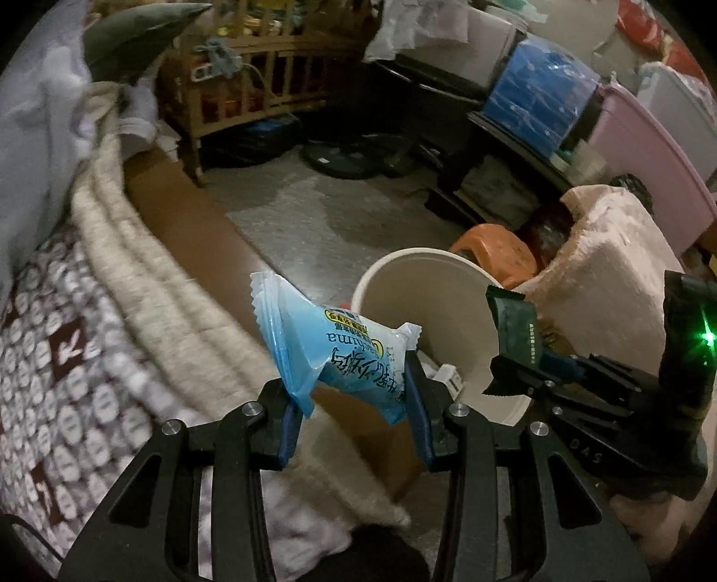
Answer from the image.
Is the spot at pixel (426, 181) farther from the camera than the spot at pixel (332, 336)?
Yes

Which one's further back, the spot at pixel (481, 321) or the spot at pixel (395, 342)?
spot at pixel (481, 321)

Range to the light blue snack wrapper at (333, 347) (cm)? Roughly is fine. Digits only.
9

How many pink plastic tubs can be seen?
One

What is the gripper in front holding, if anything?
A light blue wrapped packet

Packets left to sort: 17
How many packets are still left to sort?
17 packets

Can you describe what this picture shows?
In a cluttered room, a black gripper holds a small light blue packet near a pale round bin, with a patterned blanket on the left and another gripper holding a dark packet on the right.

